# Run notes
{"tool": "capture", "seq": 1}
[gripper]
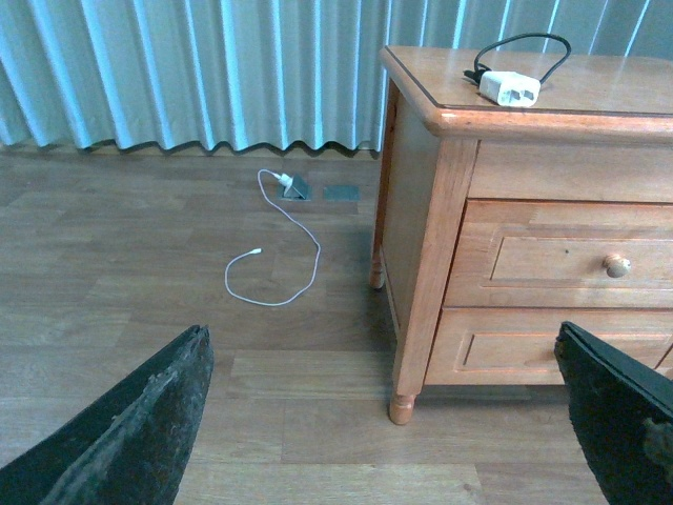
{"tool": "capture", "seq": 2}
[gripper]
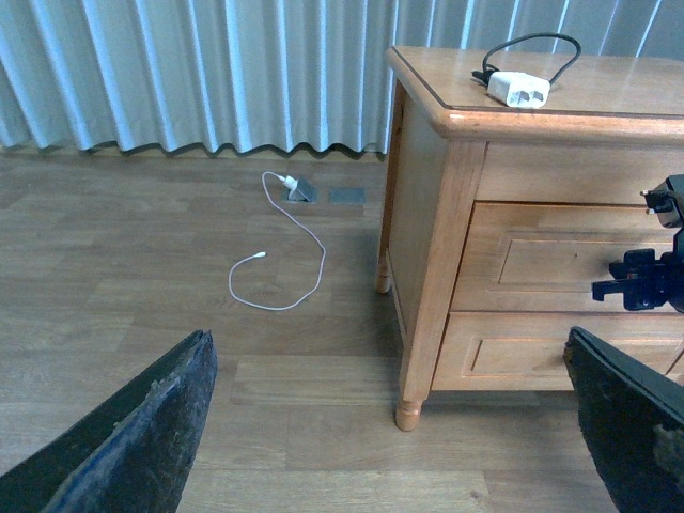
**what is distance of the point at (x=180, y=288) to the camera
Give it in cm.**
~100.0 cm

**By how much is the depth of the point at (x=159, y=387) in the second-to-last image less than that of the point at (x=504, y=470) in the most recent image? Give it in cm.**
56.1 cm

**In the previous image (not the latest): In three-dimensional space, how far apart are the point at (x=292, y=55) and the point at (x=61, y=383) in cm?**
~128.1 cm

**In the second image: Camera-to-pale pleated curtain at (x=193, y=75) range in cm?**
~151.6 cm

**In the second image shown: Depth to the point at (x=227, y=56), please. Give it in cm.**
~148.7 cm

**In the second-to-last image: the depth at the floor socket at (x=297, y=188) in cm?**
~141.7 cm

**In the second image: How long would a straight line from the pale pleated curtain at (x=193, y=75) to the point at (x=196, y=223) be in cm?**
~62.4 cm

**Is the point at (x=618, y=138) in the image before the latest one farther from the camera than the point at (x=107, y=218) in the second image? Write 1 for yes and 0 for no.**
0

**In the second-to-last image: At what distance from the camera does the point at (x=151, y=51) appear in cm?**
~145.8 cm

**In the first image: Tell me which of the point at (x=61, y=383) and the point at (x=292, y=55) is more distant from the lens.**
The point at (x=292, y=55)

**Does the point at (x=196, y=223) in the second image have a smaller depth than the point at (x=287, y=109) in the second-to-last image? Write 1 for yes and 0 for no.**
1

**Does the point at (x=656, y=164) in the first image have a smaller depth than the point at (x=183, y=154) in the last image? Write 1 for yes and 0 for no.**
1

